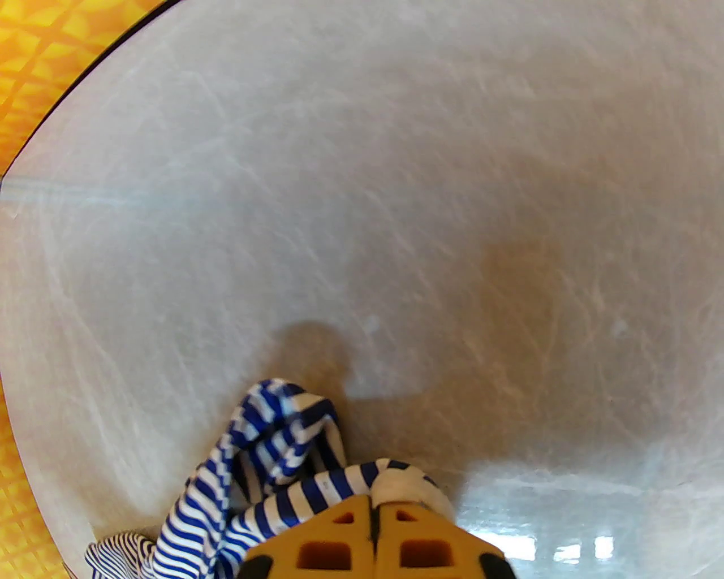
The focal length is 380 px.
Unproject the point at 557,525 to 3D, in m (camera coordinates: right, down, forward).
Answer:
(0.060, 0.068, 0.091)

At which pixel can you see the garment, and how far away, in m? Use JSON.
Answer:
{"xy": [283, 452], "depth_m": 0.111}

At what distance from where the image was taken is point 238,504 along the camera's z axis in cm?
11.8

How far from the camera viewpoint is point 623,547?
0.266 feet

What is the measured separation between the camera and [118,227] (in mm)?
158

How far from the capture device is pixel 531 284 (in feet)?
0.30

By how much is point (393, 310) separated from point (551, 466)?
66mm

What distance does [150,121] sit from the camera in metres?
0.15

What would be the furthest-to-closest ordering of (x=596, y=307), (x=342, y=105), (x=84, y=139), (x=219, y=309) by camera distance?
(x=84, y=139), (x=219, y=309), (x=342, y=105), (x=596, y=307)

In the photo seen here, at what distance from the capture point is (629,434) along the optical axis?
83mm

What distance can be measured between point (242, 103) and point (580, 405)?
0.15 metres

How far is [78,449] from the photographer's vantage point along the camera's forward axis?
8.10 inches

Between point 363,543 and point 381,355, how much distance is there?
56 millimetres

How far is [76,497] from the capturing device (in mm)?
228

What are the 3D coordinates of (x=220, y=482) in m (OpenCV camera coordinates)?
(-0.048, 0.058, 0.110)

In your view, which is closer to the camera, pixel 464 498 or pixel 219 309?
pixel 464 498

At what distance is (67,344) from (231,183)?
0.18m

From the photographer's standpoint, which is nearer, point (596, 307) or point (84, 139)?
point (596, 307)
